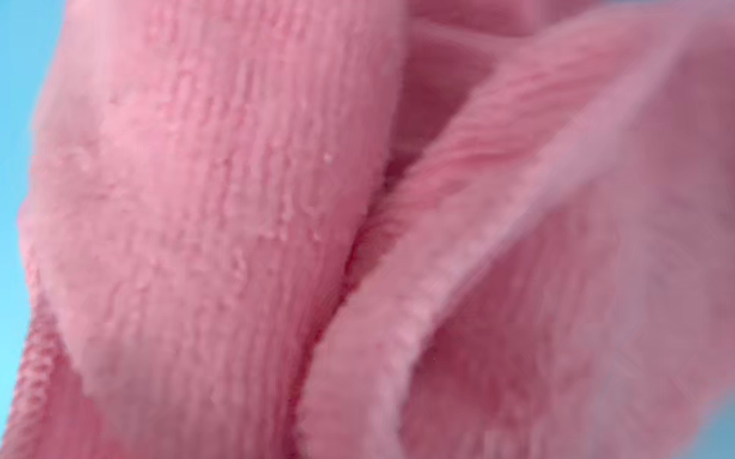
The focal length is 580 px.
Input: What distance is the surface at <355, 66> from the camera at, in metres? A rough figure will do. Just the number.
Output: 0.09
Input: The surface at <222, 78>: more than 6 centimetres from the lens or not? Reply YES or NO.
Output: YES.
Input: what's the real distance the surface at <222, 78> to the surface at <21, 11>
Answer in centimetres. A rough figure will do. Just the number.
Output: 8
